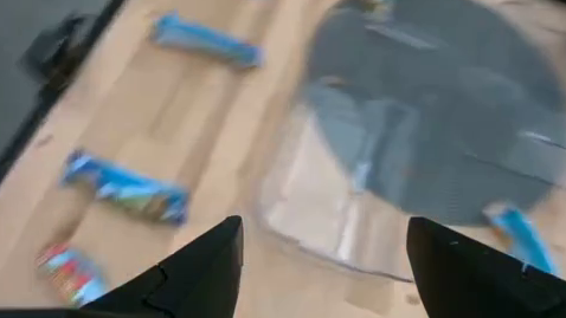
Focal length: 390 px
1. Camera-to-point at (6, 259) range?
about 366 millimeters
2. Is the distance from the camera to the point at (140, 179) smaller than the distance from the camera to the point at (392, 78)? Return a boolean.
true
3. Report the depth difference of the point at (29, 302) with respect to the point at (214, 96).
about -107 millimeters
